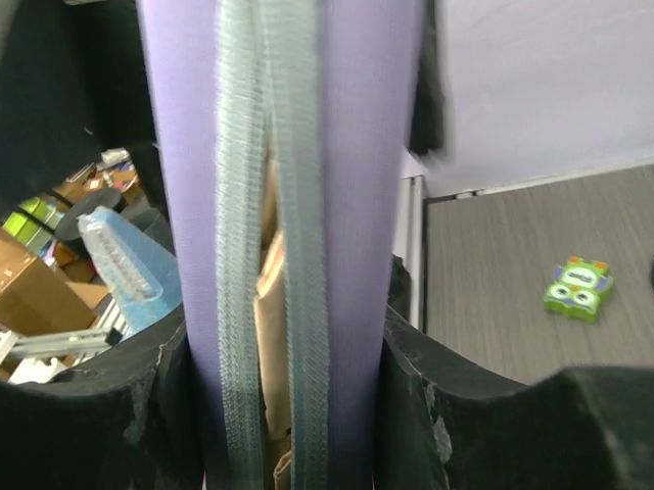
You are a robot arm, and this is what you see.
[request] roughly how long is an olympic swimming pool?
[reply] an olympic swimming pool is 50 metres long.
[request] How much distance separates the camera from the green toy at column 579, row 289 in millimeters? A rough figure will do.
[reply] 480 mm
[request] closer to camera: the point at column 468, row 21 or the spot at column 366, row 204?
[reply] the spot at column 366, row 204
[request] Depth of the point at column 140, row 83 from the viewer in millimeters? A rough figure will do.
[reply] 145 mm
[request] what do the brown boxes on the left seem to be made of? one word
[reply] cardboard
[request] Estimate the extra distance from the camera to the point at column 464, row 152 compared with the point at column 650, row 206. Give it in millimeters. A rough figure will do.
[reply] 146 mm
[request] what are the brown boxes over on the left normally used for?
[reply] they're normally used for storing or shipping things.
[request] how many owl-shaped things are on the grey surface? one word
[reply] one
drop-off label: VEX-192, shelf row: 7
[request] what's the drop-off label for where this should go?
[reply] the drop-off label is VEX-192.
